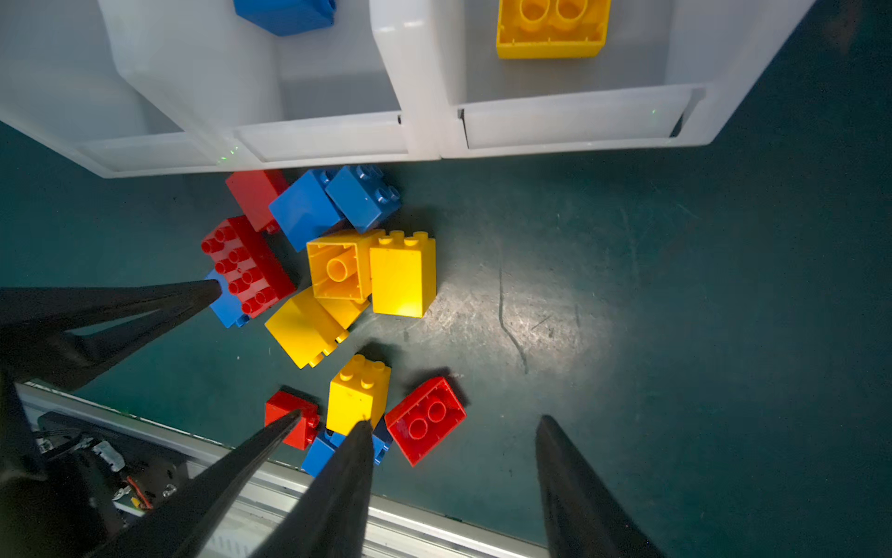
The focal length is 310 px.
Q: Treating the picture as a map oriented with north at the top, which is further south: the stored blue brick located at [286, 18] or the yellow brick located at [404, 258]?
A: the yellow brick
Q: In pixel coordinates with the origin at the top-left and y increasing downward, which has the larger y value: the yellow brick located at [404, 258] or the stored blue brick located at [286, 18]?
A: the yellow brick
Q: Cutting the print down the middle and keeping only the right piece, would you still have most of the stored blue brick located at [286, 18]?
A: no
